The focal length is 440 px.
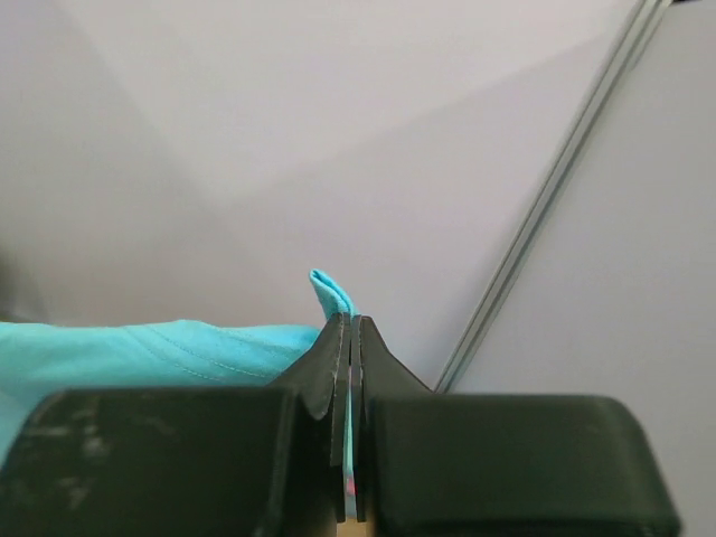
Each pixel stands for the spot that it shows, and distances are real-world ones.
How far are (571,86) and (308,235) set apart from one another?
51.2cm

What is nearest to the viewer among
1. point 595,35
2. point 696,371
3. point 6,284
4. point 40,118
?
point 696,371

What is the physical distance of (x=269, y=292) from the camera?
89.9 centimetres

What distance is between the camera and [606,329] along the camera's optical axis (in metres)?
0.536

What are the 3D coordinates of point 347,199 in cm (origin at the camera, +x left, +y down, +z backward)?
(2.3, -12.5, -80.1)

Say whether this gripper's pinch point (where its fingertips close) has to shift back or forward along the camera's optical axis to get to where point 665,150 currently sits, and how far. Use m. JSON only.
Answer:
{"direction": "forward", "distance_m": 0.399}

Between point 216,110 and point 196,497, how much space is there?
80.6 cm

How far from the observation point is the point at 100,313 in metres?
0.953

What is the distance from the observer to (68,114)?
0.765m

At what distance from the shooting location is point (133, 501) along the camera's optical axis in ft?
0.097

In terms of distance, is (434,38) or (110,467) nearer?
(110,467)

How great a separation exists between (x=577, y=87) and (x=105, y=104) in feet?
2.596

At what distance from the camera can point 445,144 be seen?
2.449 ft

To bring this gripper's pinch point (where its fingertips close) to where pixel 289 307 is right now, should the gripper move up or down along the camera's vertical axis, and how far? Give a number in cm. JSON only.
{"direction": "down", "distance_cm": 6.3}

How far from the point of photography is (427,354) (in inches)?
37.05

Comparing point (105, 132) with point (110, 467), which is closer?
point (110, 467)

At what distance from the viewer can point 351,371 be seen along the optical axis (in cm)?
9.2

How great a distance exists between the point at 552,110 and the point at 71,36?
795 mm

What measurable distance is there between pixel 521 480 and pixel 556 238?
77.2cm

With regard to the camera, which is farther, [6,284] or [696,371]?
[6,284]

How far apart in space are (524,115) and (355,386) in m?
0.741

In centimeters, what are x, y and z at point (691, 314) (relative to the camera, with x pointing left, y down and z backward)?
(-33.1, 4.7, -43.2)

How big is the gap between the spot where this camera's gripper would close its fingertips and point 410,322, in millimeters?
773

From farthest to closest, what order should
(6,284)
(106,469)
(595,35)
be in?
(6,284) → (595,35) → (106,469)

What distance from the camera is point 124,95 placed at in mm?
744

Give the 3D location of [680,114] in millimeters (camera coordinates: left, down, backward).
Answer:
(-403, -193, -544)

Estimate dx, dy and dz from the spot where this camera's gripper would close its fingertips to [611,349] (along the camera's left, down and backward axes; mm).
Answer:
(-302, 79, -368)
